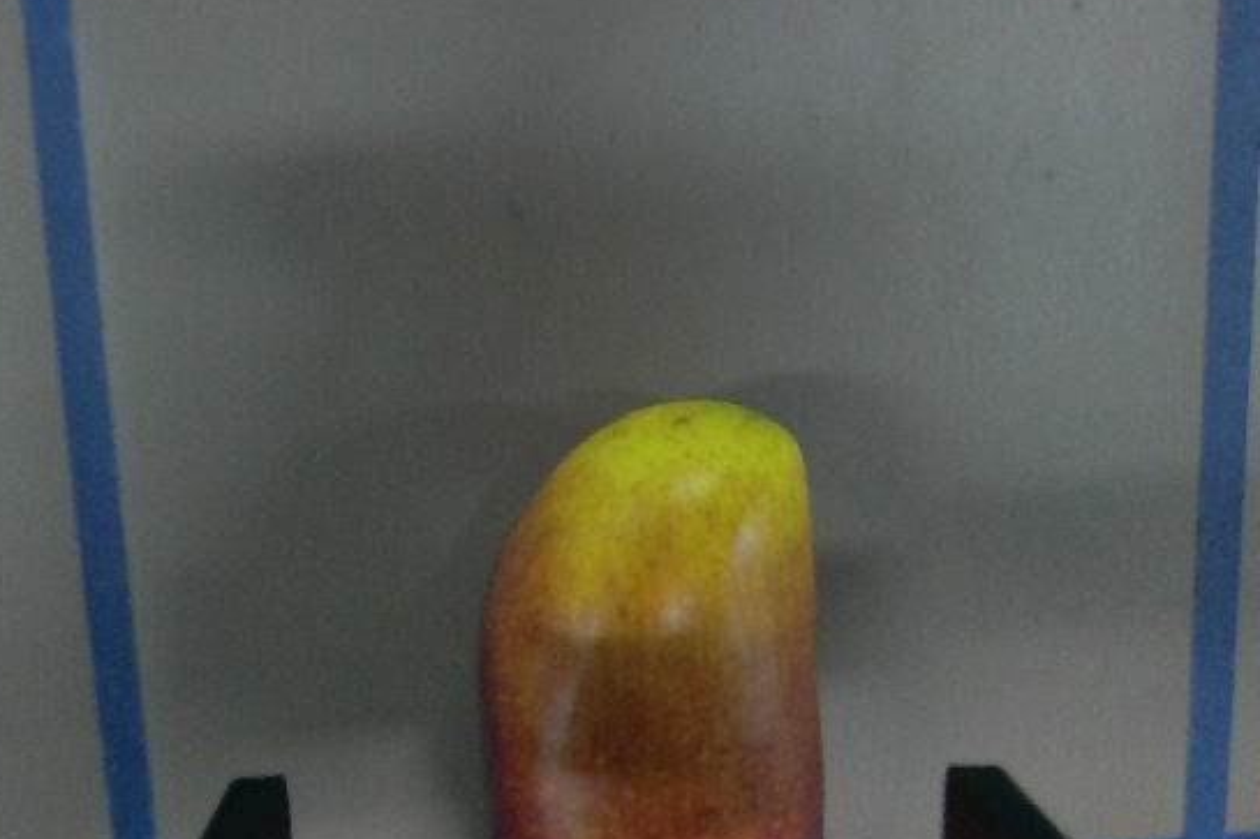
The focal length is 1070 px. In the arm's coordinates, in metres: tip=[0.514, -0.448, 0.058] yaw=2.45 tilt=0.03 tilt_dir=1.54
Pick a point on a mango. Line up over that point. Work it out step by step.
Mango: at (650, 678)
Spot straight below the gripper: (600, 742)
Offset right in the image: about 0.009 m
Offset up in the image: about 0.011 m
Image right, in the arm's axes = (cos(yaw), sin(yaw)) = (cos(2.45), sin(2.45)) = (-0.770, 0.638)
Image up, in the arm's axes = (-sin(yaw), cos(yaw)) = (-0.638, -0.770)
Move = offset right * image right + offset up * image up = 0.009 * (-0.770, 0.638) + 0.011 * (-0.638, -0.770) = (-0.014, -0.003) m
Goal = tip + move = (0.514, -0.448) + (-0.014, -0.003) = (0.500, -0.451) m
Length of the move = sqrt((-0.014)^2 + (-0.003)^2) = 0.014 m
Already lined up (within 0.02 m)? 0.014 < 0.02, so yes
